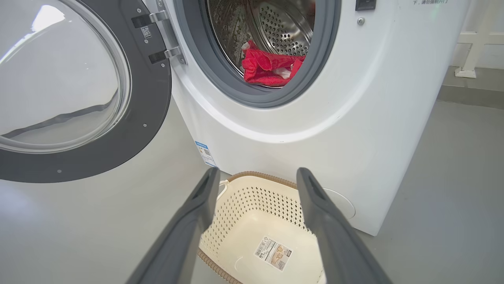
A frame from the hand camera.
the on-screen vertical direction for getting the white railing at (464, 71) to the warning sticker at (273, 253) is down
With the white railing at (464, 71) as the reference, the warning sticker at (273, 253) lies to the left in the picture.
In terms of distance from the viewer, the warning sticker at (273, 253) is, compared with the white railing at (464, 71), closer.
